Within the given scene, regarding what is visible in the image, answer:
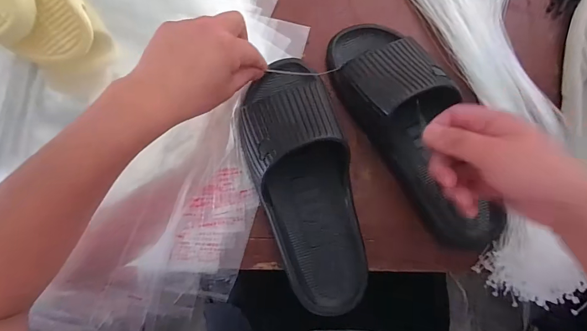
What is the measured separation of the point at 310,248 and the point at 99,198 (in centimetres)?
20.4

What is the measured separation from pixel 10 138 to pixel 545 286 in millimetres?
614

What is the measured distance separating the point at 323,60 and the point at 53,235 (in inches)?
13.09

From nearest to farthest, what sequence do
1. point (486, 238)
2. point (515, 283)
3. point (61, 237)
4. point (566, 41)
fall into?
point (61, 237) → point (515, 283) → point (486, 238) → point (566, 41)

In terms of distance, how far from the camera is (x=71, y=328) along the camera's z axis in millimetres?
362

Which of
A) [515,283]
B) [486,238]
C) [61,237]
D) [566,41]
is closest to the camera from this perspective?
[61,237]

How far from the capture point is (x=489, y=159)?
275 mm

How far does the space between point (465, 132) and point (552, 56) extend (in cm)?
24.9

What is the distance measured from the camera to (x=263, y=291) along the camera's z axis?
490 mm

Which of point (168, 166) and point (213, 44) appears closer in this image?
point (213, 44)

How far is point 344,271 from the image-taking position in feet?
1.154

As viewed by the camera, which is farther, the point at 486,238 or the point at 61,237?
the point at 486,238

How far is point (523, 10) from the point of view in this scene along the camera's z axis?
445 millimetres

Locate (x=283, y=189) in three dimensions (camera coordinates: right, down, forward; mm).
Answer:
(-11, 26, 368)

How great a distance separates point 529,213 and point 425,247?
0.127 metres

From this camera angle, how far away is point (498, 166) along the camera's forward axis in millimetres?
273

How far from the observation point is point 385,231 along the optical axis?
0.387 m

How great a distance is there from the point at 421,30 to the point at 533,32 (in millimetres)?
147

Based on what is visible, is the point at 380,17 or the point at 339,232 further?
the point at 380,17

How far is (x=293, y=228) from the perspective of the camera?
0.361m

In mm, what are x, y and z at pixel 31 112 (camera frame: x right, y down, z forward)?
(-322, -66, 418)

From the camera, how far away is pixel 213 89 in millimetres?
306

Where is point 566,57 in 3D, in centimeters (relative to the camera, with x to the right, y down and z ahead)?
(32.9, -13.0, 41.5)
